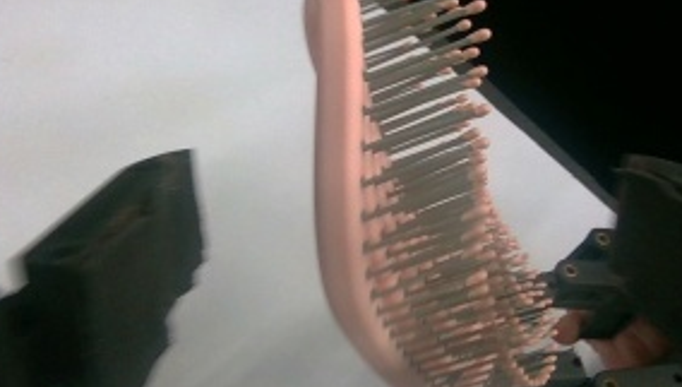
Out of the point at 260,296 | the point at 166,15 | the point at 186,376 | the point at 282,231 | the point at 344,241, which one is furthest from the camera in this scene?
the point at 166,15

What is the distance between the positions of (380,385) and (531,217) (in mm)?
190

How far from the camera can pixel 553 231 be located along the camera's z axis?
0.401m

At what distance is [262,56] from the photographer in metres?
0.399

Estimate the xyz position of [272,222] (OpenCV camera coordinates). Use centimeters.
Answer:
(-4.2, 1.7, 32.3)

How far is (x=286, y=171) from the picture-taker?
34.7 centimetres

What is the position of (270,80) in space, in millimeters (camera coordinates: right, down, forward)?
(-53, -85, 388)

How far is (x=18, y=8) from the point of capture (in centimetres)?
34.6

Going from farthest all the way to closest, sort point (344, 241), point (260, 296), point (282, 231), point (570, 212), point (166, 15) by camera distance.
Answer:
point (570, 212)
point (166, 15)
point (282, 231)
point (260, 296)
point (344, 241)

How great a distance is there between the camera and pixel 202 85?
36.4 centimetres

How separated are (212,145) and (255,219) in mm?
60

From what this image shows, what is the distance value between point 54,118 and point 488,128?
0.325m

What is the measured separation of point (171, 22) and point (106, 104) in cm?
9.4

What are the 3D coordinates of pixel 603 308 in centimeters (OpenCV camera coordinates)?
(10.2, 4.5, 20.1)

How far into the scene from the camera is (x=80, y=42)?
0.349 m

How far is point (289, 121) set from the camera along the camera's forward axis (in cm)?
37.2

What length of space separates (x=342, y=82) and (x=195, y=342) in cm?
21.5

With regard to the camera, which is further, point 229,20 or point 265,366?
point 229,20

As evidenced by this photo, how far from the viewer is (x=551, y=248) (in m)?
0.389

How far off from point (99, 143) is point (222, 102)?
0.277 feet

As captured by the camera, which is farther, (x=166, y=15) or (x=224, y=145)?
(x=166, y=15)

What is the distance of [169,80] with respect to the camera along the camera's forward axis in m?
0.355

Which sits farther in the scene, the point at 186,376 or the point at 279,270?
the point at 279,270
